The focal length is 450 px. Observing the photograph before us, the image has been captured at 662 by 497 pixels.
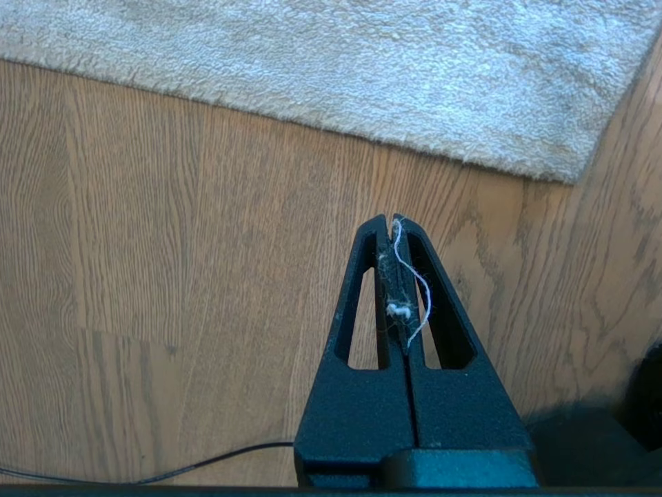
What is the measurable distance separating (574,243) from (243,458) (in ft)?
1.598

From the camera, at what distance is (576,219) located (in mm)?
434

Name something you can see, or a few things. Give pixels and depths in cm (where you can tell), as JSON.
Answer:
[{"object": "thin black cable", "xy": [185, 469]}, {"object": "floor", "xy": [116, 275], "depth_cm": 50.5}]

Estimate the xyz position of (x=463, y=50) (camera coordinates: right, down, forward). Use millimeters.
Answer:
(109, -164, 368)

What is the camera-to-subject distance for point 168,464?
614 mm

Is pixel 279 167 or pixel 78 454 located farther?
pixel 78 454

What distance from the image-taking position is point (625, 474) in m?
0.338

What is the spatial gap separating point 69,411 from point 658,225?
2.373 feet

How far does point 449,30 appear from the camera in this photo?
0.367 meters

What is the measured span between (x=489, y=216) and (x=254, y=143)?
0.791ft

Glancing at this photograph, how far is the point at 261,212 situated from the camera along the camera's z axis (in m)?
0.460

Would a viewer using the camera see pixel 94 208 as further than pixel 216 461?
No

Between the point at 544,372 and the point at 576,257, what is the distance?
5.78 inches

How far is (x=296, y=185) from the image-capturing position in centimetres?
44.6

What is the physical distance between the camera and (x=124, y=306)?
52.0 centimetres

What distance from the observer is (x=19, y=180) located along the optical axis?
471mm

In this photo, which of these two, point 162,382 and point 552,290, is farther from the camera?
point 162,382

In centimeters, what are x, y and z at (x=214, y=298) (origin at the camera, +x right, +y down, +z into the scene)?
(-12.9, 5.5, 50.4)
